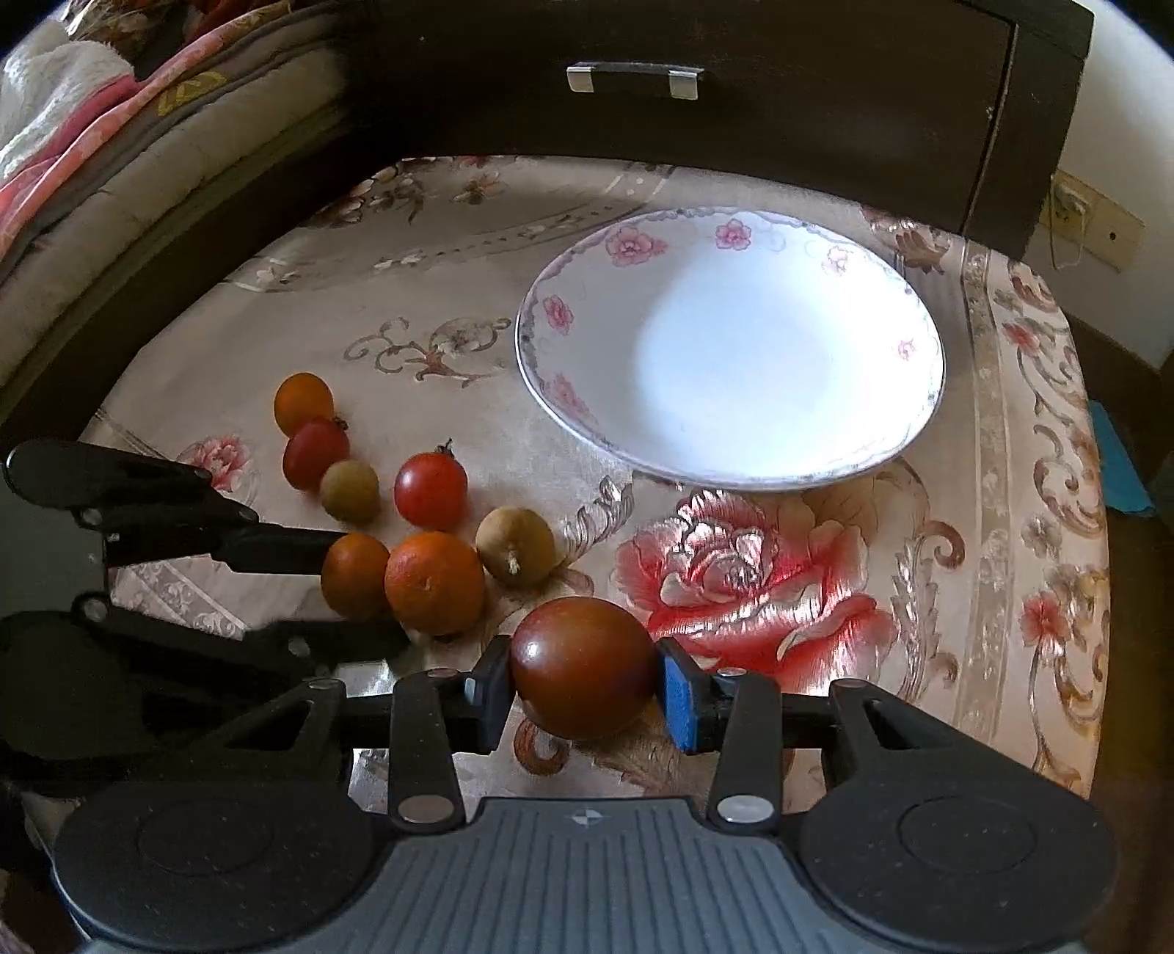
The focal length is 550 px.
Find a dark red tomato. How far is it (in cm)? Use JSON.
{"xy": [584, 665], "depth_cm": 12.1}
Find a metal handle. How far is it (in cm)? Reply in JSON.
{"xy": [635, 78], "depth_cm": 26.3}
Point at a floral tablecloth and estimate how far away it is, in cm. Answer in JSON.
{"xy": [771, 580], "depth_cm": 18.3}
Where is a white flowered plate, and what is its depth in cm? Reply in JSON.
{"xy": [558, 316], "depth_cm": 23.8}
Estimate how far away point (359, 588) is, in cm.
18.4
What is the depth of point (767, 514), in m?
0.20
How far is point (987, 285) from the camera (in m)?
0.25
